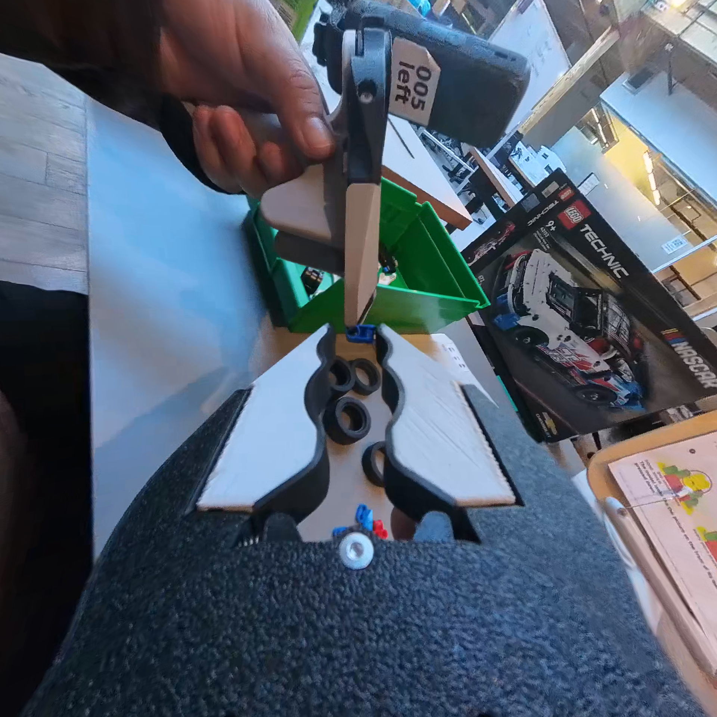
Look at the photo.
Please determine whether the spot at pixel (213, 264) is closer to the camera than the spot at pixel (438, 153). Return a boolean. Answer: true
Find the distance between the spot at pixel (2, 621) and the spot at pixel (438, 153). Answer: Estimated: 178 inches.
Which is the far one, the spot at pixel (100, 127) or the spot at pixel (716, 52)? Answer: The spot at pixel (716, 52), it's more distant.
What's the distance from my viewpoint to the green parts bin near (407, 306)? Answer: It's roughly 14 inches from the lens.
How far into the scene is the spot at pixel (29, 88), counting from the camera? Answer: Roughly 43 inches from the viewpoint.
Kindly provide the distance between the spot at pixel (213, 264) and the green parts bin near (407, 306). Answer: It comes to 8 inches.
